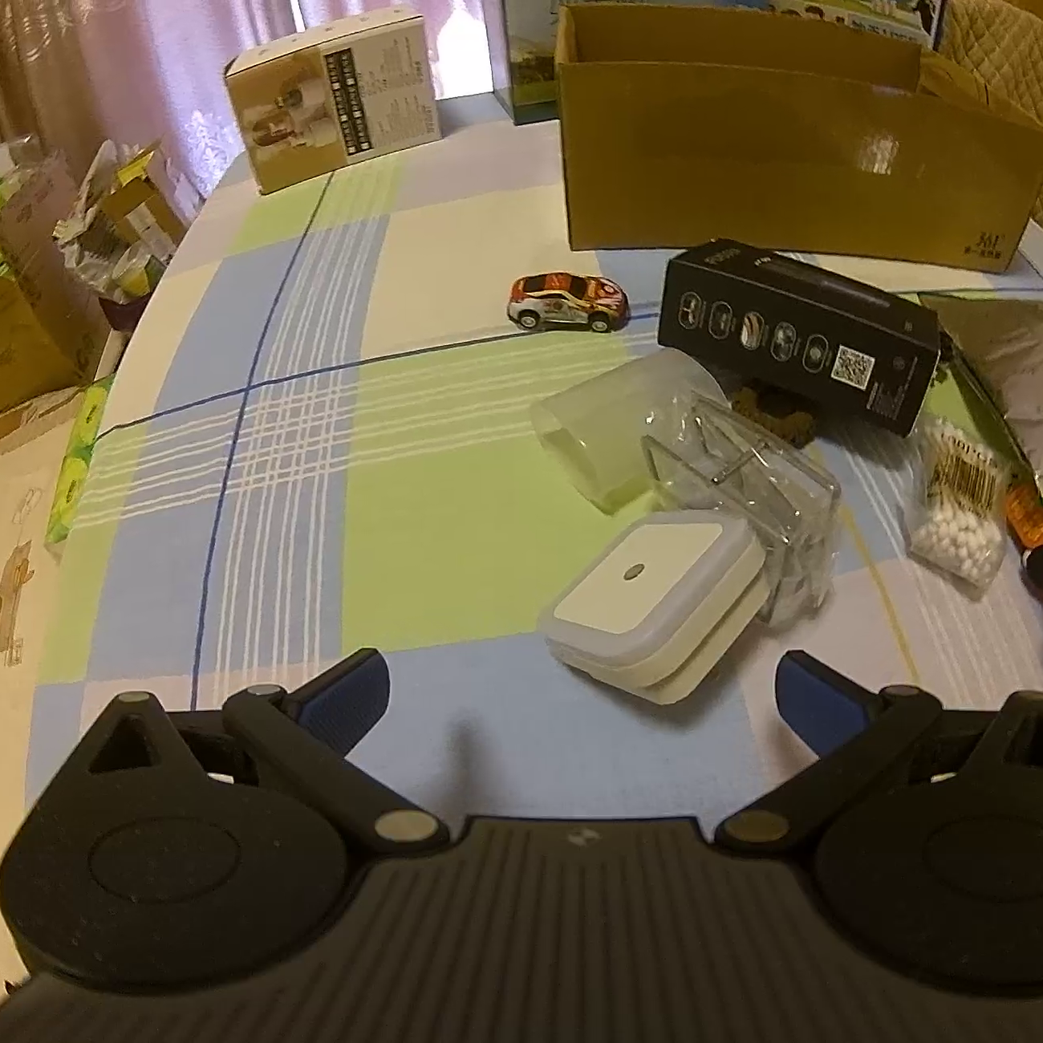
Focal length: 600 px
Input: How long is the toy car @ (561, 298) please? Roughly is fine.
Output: approx. 6 cm
